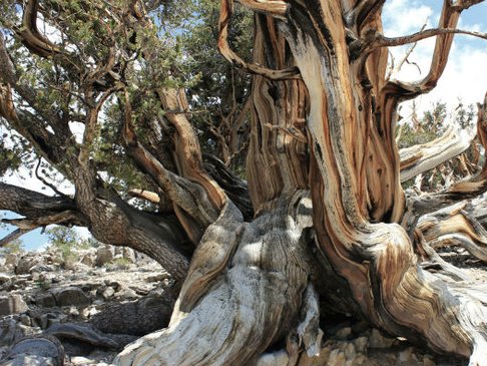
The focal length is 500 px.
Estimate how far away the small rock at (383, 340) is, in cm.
451.6
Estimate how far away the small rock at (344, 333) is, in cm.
448.8
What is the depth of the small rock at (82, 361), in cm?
443.8
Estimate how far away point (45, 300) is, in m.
6.357
